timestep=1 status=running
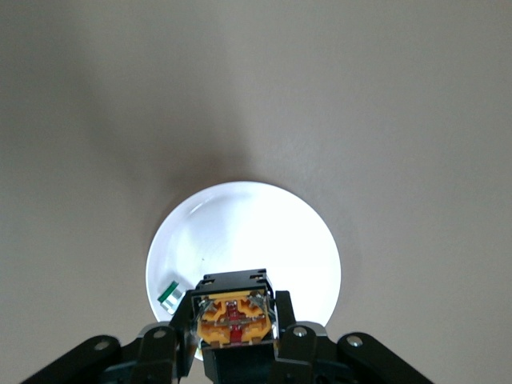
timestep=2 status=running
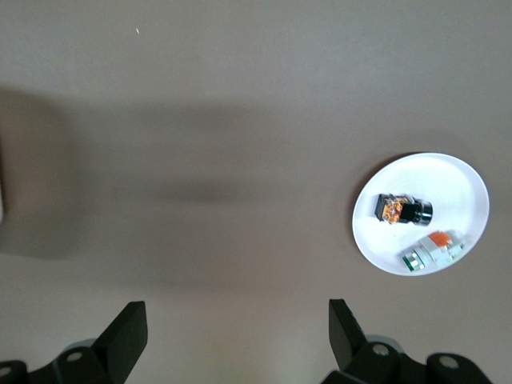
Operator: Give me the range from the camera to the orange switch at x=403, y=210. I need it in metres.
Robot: 0.411m.
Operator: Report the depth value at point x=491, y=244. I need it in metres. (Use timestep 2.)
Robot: 0.455m.
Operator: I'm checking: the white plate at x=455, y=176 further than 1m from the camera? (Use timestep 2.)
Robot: Nope.
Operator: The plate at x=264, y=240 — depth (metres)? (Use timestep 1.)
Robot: 0.300m.
